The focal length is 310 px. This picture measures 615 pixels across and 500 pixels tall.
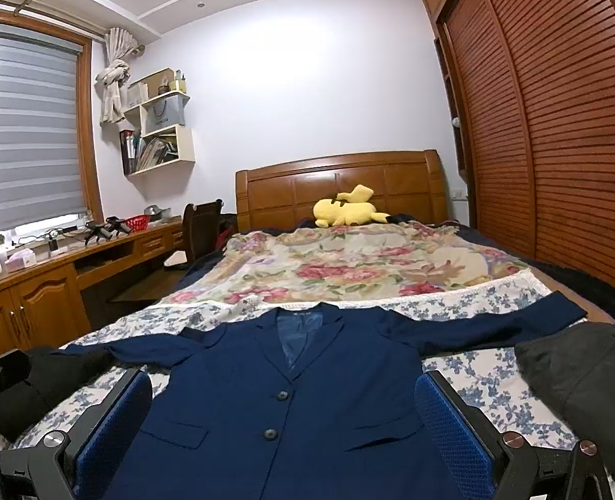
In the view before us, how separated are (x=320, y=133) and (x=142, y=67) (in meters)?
1.658

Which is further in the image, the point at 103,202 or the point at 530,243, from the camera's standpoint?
the point at 103,202

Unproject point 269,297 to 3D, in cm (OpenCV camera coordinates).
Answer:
(-11.5, 14.2, 95.1)

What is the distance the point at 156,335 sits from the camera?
0.655 m

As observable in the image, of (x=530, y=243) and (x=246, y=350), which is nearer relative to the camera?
(x=246, y=350)

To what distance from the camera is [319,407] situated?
406 mm

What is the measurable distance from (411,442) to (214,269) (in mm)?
1233

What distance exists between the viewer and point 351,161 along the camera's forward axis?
6.629 feet

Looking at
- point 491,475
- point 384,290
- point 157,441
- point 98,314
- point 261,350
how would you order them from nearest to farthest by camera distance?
point 491,475
point 157,441
point 261,350
point 384,290
point 98,314

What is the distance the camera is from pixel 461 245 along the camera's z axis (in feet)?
3.765

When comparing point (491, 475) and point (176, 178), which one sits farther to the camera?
point (176, 178)

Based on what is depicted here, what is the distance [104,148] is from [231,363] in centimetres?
208.9

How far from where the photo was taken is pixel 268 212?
82.24 inches

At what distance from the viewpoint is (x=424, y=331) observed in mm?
586

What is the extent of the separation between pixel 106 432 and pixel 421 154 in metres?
2.174

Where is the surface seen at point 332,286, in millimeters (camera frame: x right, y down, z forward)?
(79, 113, 997)

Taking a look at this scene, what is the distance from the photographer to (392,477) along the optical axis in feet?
0.876

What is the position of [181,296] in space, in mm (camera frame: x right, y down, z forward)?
(-450, 161, 1067)

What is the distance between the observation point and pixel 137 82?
2.031 metres

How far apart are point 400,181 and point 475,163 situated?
0.529 meters

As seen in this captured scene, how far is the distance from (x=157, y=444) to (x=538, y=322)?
0.709 m

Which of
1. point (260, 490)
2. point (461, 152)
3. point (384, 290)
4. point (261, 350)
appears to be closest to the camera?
point (260, 490)

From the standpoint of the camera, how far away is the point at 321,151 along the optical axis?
208.9cm
